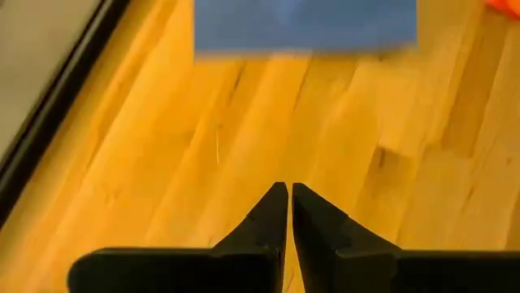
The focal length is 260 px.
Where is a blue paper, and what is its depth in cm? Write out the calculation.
Pixel: (240, 25)
Edges: (194, 26), (416, 26)
Apparent size = 416 − 194 = 222 px
True size ≈ 24.3 cm
Depth = focal length × true size ÷ apparent size = 260 × 24.3 ÷ 222 = 28.5 cm
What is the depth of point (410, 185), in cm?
24.7
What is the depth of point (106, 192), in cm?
26.4
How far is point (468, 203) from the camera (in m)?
0.240
